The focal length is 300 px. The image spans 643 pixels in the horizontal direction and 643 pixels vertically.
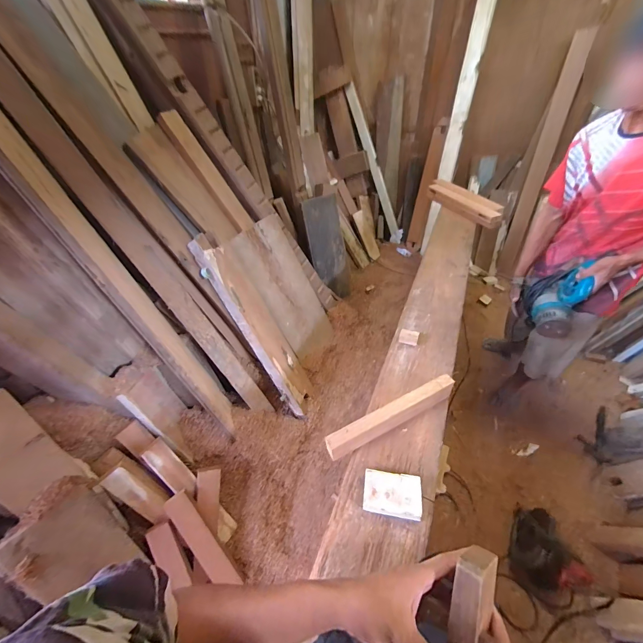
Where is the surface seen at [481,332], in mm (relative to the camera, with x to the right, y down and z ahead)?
(1049, 67, 1946)

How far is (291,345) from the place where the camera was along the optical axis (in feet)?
4.384

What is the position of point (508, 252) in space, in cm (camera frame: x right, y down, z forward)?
(145.9, -54.3, 230.0)

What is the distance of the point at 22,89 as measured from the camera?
70.4 cm

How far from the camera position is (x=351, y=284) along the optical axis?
2129 mm

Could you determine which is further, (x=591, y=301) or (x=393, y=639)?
(x=591, y=301)

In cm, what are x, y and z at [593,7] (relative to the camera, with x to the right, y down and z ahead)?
(151.7, -175.7, 161.0)

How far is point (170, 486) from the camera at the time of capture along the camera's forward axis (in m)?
0.970

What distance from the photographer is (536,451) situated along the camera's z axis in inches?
52.50

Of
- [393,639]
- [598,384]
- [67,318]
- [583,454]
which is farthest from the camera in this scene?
[598,384]

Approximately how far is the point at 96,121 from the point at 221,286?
590 millimetres

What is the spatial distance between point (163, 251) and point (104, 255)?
0.175 m

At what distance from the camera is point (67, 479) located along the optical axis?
820 millimetres

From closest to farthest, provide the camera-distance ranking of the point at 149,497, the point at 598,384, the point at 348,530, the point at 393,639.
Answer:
1. the point at 393,639
2. the point at 348,530
3. the point at 149,497
4. the point at 598,384

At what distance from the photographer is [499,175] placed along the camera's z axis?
7.203ft

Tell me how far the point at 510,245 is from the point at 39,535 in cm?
287.5

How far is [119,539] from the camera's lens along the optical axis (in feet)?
2.799

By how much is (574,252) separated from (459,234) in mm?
494

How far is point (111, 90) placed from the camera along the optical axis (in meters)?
0.927

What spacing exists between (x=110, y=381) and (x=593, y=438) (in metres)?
1.988

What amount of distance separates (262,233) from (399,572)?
3.719ft

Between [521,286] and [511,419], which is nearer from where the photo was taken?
[521,286]

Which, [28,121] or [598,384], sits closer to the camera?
[28,121]
